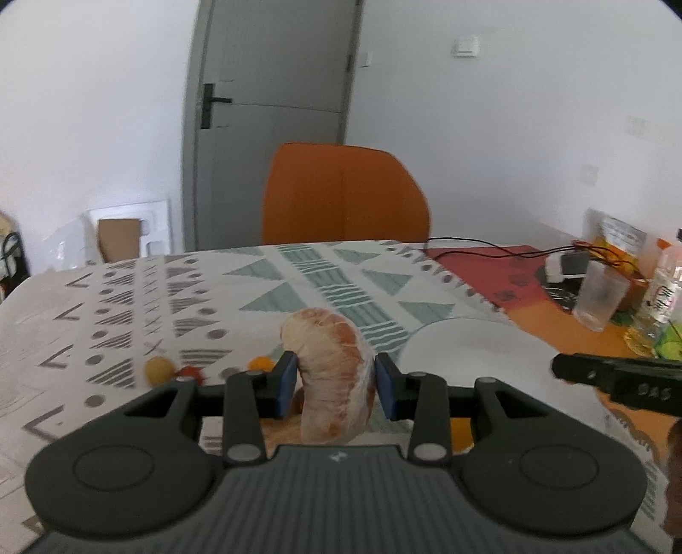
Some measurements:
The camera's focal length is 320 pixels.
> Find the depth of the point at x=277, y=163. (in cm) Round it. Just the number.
69
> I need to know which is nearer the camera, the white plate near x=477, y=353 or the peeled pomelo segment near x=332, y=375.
peeled pomelo segment
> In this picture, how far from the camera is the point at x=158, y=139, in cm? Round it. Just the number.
125
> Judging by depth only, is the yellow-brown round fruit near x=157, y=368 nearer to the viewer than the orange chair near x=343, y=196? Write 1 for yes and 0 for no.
1
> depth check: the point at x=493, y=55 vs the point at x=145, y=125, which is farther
point at x=145, y=125
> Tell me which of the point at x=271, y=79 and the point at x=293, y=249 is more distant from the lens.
point at x=271, y=79
